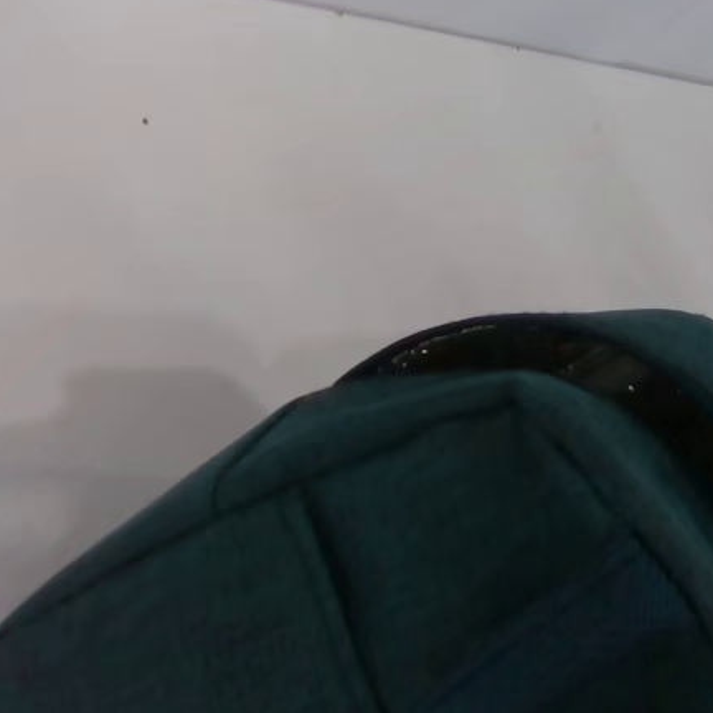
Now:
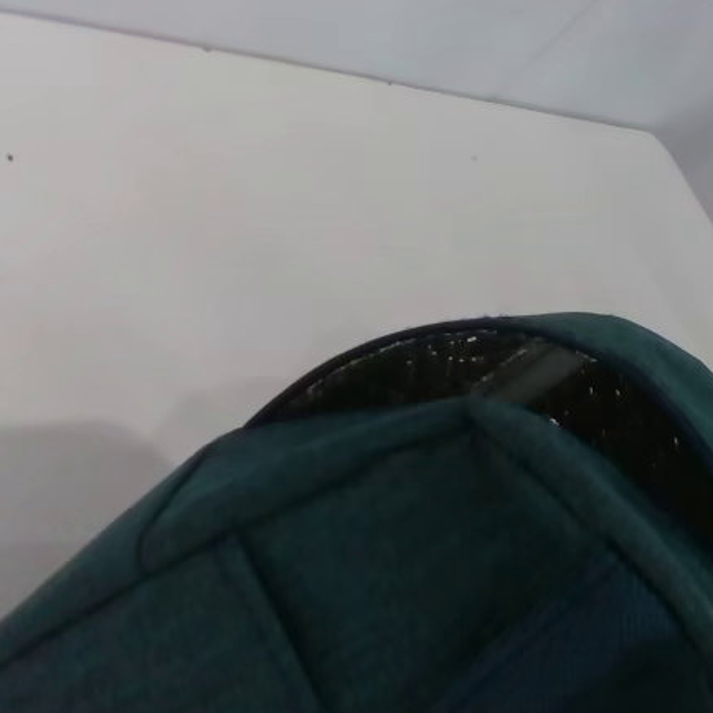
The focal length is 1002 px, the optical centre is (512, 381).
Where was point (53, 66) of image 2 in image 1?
[194, 30]
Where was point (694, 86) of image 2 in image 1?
out of view
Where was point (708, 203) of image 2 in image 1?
out of view
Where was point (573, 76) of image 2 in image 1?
[706, 43]
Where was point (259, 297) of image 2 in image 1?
[375, 266]
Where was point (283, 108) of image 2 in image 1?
[410, 73]
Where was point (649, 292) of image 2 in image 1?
out of view
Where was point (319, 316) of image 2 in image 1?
[430, 286]
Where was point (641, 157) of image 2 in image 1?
out of view
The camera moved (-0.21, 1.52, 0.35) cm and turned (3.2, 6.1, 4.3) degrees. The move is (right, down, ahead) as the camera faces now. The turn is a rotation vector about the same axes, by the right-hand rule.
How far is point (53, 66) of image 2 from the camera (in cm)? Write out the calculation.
Same point in image 1: (194, 30)
Lens distortion: small
Corrected for the turn = (194, 30) rotated by (-3.2, -6.1, -4.3) degrees = (54, 108)
Shift in y = 108 − 66 = 42 px
Pixels from centre = 108 − 381 = -273 px
Depth = (focal length × move down − pixels from centre × move ahead) ÷ shift = (1002 × 1.52 − (-273) × 0.35) ÷ 42 = (1523.04 − (-95.55)) ÷ 42 = 1618.59 ÷ 42 = 38.5 cm
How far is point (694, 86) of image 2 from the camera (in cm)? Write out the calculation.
Same point in image 1: out of view, so can't triangulate
Depth ≈ 81.0 cm
